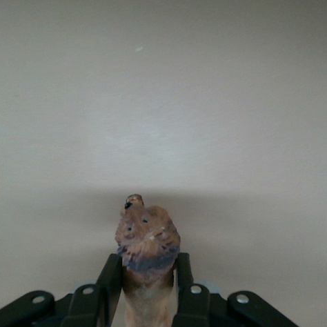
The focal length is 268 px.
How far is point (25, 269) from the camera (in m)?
0.252
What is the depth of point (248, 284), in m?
0.257
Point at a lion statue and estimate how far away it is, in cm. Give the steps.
Position in the image: (147, 252)
Edges: (122, 262), (174, 262)
Apparent span = 174 − 122 = 52 px
True span ≈ 2.6 cm
Distance = focal length × true span / apparent span = 268 × 2.6 / 52 = 13.4 cm
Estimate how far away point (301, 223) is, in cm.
25.8
